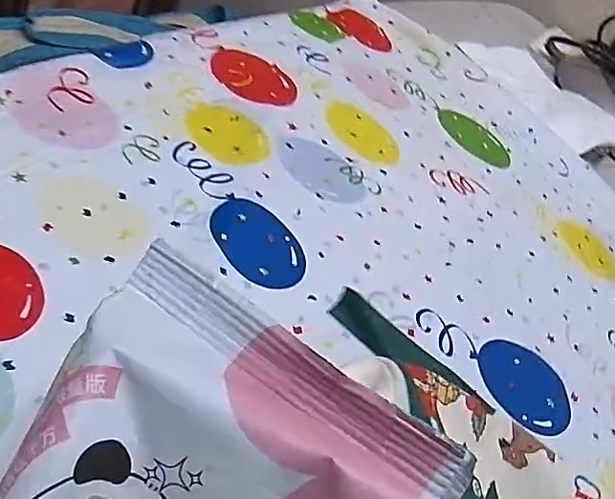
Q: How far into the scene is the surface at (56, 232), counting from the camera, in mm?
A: 249 mm.
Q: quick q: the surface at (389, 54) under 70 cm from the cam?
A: Yes.
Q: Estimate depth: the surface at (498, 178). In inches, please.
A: 16.0 in.
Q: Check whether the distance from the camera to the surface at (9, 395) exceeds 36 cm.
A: No.
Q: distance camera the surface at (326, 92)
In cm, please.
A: 38.8 cm.
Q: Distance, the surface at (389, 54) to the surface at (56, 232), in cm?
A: 28.1 cm.
